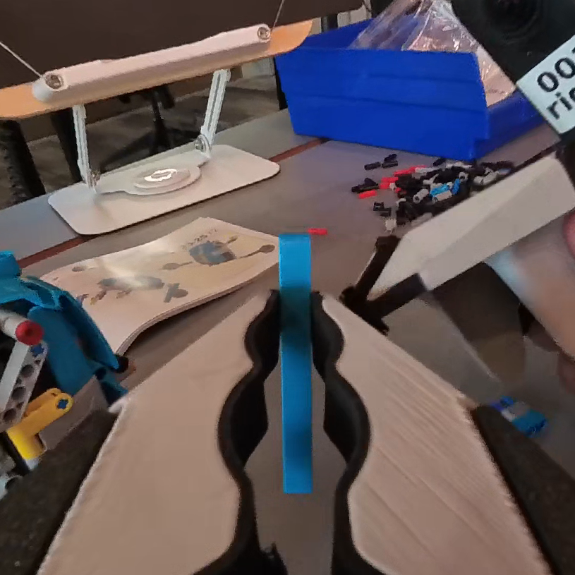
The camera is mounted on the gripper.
> If I'm looking through this camera, how far away is the point at <266, 94>?
Options: 164.2 inches | 74.8 inches | 15.5 inches | 34.1 inches
164.2 inches
> If I'm looking through this camera, how far away is the point at <554, 11>?
Options: 4.2 inches | 8.8 inches | 2.0 inches
8.8 inches
> If I'm looking through this camera, how far away is the point at <475, 506>?
Options: 2.9 inches | 1.6 inches | 9.4 inches | 5.2 inches
2.9 inches
> If I'm looking through this camera, how far away is the point at <77, 73>?
Options: 5.3 inches | 10.0 inches | 2.9 inches | 18.6 inches
18.6 inches
